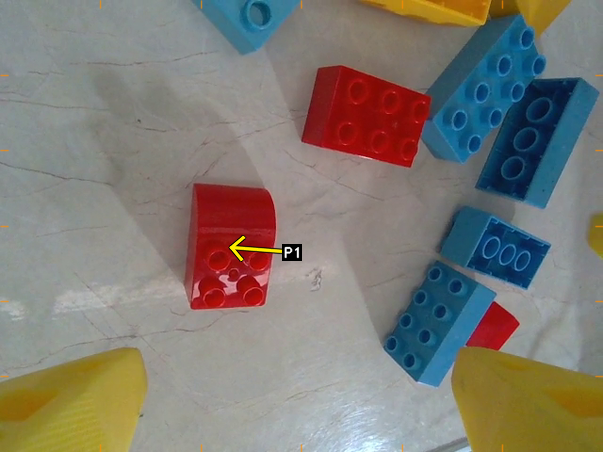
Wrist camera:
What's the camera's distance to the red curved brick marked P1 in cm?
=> About 14.3 centimetres.
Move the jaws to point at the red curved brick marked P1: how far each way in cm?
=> 2.6 centimetres left and 0.3 centimetres up.
